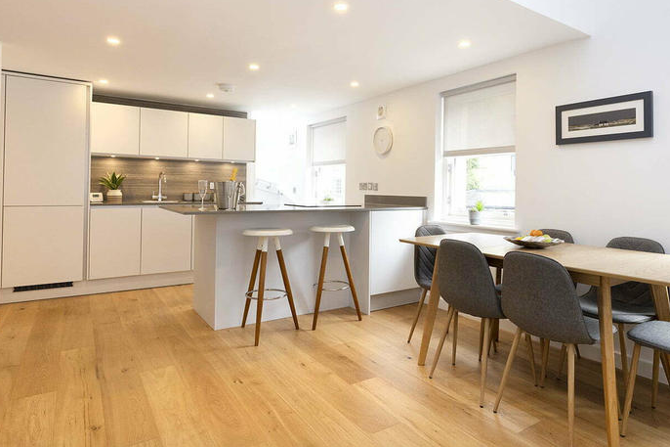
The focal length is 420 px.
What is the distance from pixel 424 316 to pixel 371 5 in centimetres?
279

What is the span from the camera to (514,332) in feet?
11.5

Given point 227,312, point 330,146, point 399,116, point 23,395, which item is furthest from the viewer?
point 330,146

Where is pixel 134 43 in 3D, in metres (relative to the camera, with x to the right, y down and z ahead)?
(-1.59, -1.45, 3.45)

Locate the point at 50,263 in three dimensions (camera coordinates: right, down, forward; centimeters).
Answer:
(-287, 39, 462)

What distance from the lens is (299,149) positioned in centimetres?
701

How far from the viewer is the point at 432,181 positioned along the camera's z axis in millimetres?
4378

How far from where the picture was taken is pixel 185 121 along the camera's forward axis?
5508mm

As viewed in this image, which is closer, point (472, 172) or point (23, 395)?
point (23, 395)

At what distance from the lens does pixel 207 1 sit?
8.63ft

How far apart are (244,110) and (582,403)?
211 inches

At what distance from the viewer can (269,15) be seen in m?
2.82

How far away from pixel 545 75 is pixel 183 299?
13.4 ft

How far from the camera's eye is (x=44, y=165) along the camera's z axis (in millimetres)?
4511

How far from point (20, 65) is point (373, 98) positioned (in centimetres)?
359

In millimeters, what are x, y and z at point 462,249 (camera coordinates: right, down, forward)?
(723, 144, 2339)

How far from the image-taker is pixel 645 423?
83.8 inches

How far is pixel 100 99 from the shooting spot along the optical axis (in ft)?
17.2

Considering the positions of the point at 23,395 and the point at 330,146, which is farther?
the point at 330,146

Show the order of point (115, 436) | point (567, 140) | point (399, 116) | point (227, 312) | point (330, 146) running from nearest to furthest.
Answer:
point (115, 436), point (567, 140), point (227, 312), point (399, 116), point (330, 146)

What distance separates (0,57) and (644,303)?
507cm

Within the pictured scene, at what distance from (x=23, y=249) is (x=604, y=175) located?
17.3 feet

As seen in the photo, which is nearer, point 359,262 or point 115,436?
point 115,436
